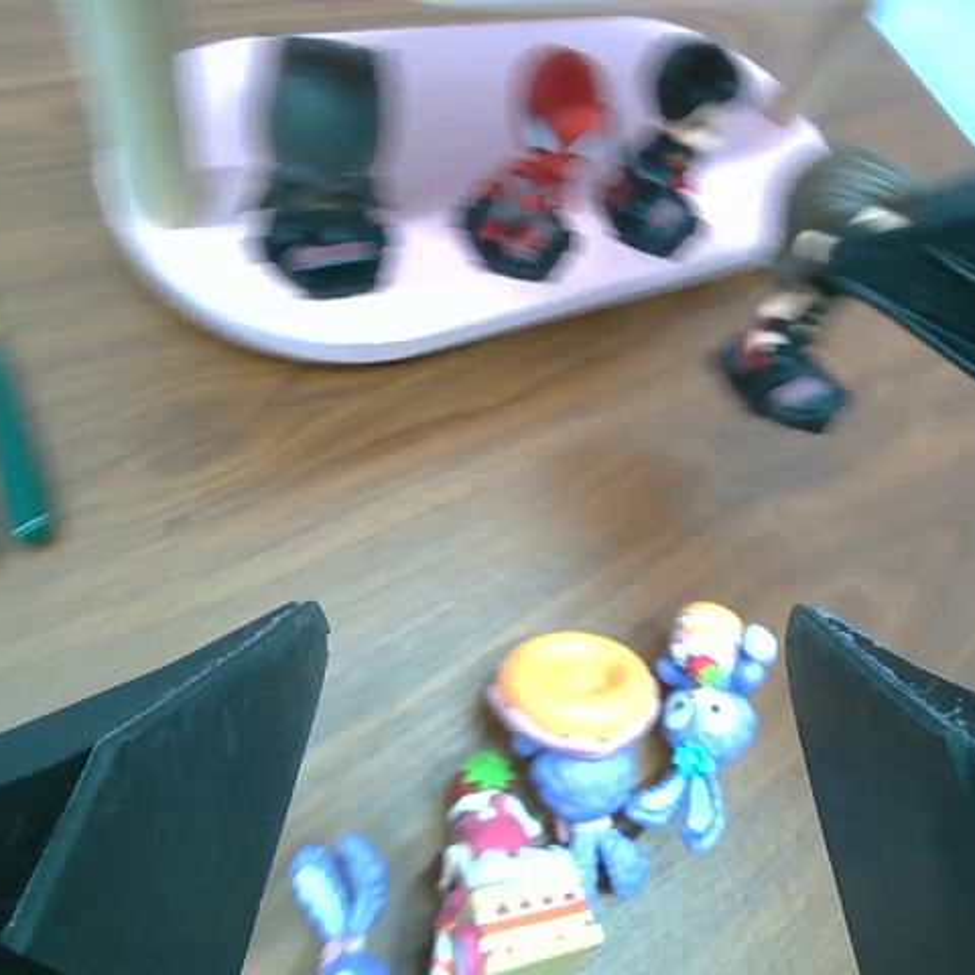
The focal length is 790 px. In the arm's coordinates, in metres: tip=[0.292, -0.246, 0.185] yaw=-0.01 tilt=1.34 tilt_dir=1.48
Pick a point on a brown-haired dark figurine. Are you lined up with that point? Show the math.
Brown-haired dark figurine: at (785, 368)
Where the gripper would land, going straight down: (421, 764)
Gap right in the image: about 0.109 m
Gap up in the image: about 0.134 m
Image right, in the arm's axes = (cos(yaw), sin(yaw)) = (cos(-0.01), sin(-0.01)) = (1.000, -0.010)
Image up, in the arm's axes = (-sin(yaw), cos(yaw)) = (0.010, 1.000)
Move = gap right * image right + gap up * image up = 0.109 * (1.000, -0.010) + 0.134 * (0.010, 1.000) = (0.110, 0.133) m
Target = tip + move = (0.292, -0.246) + (0.110, 0.133) = (0.402, -0.113) m
Length of the move = sqrt(0.110^2 + 0.133^2) = 0.173 m
Lined up (within 0.02 m)? 0.173 >= 0.02, so no
